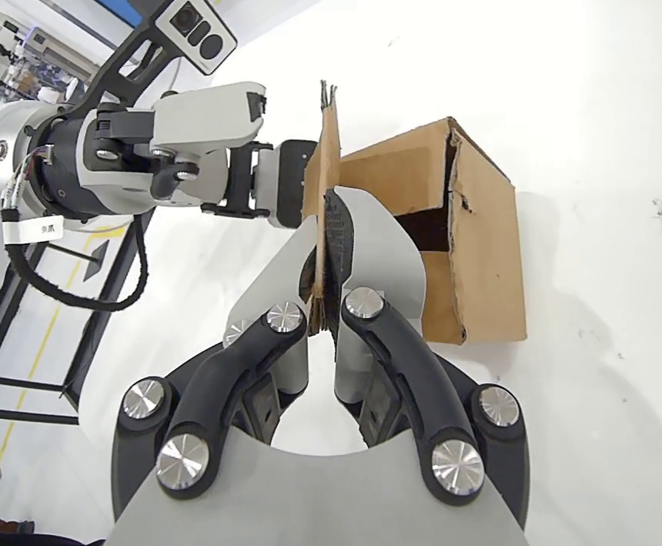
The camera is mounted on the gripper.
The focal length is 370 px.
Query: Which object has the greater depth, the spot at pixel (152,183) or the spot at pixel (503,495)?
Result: The spot at pixel (152,183)
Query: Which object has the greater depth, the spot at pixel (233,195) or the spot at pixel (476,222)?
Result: The spot at pixel (233,195)
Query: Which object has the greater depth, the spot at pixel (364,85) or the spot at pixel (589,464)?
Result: The spot at pixel (364,85)
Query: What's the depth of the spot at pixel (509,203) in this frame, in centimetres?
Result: 18.0 cm
